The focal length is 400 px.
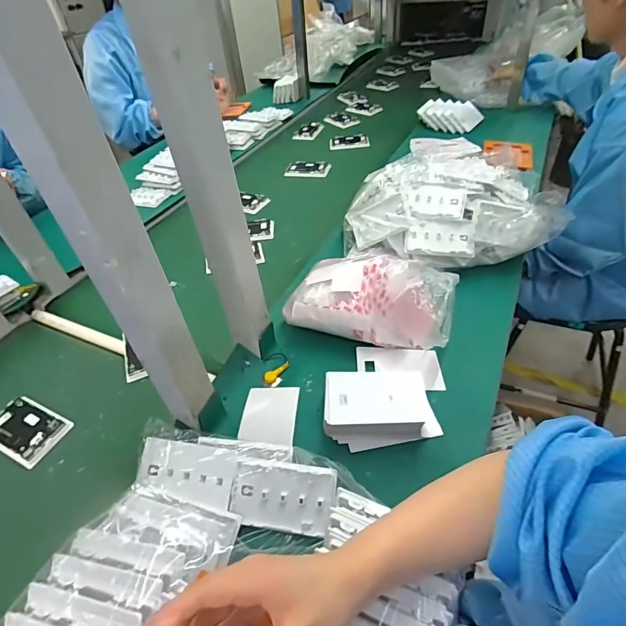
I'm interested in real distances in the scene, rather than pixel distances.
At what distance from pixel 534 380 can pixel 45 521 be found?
4.106 feet

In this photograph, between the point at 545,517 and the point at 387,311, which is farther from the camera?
the point at 387,311

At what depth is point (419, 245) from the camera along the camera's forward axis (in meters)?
0.620

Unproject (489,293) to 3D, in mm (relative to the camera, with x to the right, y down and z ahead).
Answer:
(254, -29, 582)

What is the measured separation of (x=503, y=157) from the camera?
654 mm

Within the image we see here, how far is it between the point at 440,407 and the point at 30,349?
1.959 feet

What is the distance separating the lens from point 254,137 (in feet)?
3.309

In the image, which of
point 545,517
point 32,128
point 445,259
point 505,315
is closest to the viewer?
point 32,128

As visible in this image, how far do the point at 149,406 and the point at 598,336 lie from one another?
43.48 inches

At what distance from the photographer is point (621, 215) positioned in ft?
2.064

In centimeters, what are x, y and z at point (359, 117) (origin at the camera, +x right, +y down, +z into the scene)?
(12.0, -50.7, 104.7)

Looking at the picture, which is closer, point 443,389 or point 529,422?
point 443,389

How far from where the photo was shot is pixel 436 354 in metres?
0.536

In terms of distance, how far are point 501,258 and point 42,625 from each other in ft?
2.176

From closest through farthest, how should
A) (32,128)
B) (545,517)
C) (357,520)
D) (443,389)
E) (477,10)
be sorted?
(32,128) → (545,517) → (357,520) → (443,389) → (477,10)

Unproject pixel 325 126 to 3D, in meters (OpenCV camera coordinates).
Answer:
(0.033, -0.479, 1.037)

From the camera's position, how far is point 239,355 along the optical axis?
1.785ft

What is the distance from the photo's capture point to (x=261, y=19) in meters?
1.151

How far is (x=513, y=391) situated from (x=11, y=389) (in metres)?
1.052

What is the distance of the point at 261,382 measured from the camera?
52.6 cm

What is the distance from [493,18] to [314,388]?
1210 mm

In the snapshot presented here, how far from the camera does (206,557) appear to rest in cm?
36.5
